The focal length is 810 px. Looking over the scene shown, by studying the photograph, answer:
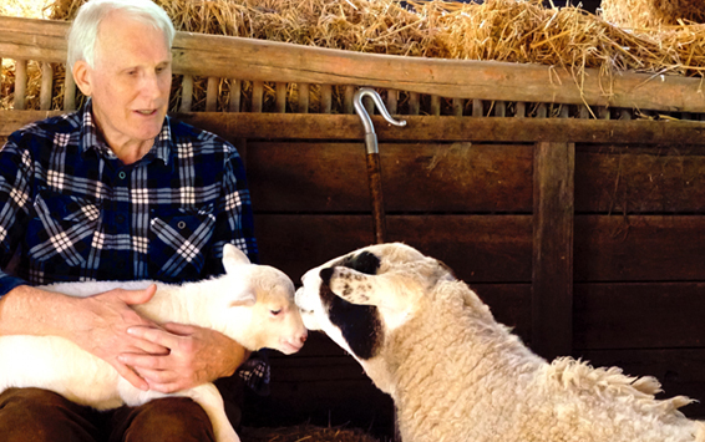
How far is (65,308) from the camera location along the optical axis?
8.20ft

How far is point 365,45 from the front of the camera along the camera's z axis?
11.8 ft

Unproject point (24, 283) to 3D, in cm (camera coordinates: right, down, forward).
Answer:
(-103, 20, 254)

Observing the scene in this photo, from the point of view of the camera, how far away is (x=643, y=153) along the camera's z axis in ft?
12.3

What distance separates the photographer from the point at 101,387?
2.62 meters

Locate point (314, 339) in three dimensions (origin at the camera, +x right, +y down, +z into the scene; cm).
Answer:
(-17, 51, 354)

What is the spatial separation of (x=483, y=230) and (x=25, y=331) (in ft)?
6.46

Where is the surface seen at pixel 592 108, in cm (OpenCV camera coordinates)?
(109, -51, 372)

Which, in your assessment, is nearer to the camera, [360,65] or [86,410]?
[86,410]

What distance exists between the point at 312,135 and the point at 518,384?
151 cm

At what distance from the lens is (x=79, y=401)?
2.64 m

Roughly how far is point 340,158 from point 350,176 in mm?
87

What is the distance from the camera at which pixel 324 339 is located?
11.6 ft

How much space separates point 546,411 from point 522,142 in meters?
1.63

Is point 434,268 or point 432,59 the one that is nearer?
point 434,268

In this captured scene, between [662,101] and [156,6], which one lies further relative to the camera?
[662,101]

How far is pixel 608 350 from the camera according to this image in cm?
374

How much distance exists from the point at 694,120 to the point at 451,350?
2.05 metres

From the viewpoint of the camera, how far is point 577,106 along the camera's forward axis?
3.75 meters

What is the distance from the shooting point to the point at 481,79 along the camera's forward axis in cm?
357

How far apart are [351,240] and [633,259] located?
1.31 metres
